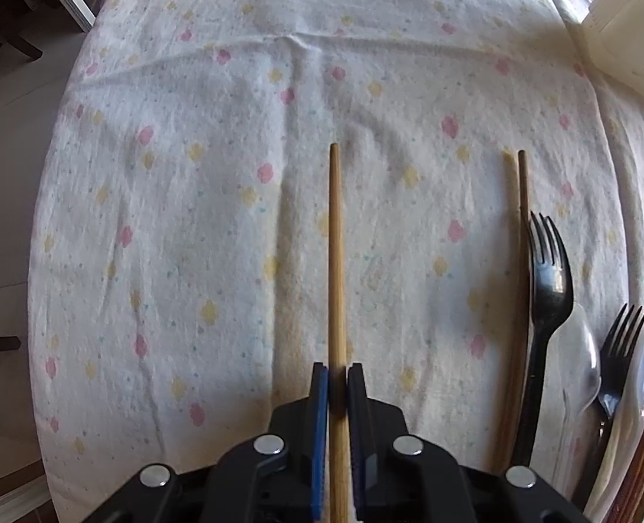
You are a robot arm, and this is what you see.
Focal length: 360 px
Input: Range to the single light wooden chopstick seen at column 337, row 277 in millimeters? A rough figure will do.
Output: 134 mm
Input: Depth of point column 229, row 38 from the viewer in millimeters? A rough figure will do.
Output: 163 mm
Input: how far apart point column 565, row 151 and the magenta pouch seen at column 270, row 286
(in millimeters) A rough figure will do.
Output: not in the image
Input: At which pixel can you see the tablecloth, and how far away, in millimeters?
Output: column 198, row 147, 153 mm
Input: Give me the range from the camera to the smaller black fork. (in millimeters) A rough figure will do.
Output: 129 mm
Input: Find the large black fork. Give the pixel, then the depth in millimeters.
Output: column 546, row 300, 128 mm
